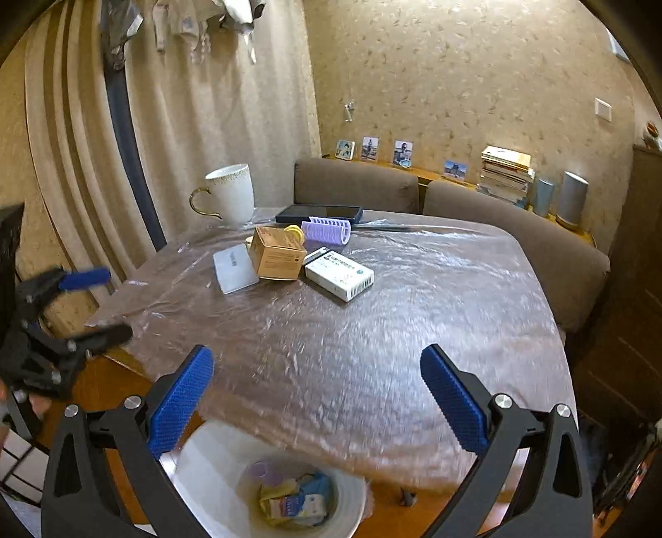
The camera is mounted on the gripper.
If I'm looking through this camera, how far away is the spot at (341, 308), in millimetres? The distance from the camera to the spot at (341, 308) is 290mm.
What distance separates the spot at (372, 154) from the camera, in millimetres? In camera coordinates, the spot at (372, 154) has a depth of 1432mm.
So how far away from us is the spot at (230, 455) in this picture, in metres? From where the picture was taken, the spot at (230, 455) is about 0.353m away.
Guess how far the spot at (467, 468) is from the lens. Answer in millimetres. The spot at (467, 468) has a depth from the camera of 131mm.
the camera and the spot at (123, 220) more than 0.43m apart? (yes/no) Yes
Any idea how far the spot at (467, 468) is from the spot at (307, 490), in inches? A straight line from the spot at (467, 468) to the spot at (307, 490) would be 15.4in long.
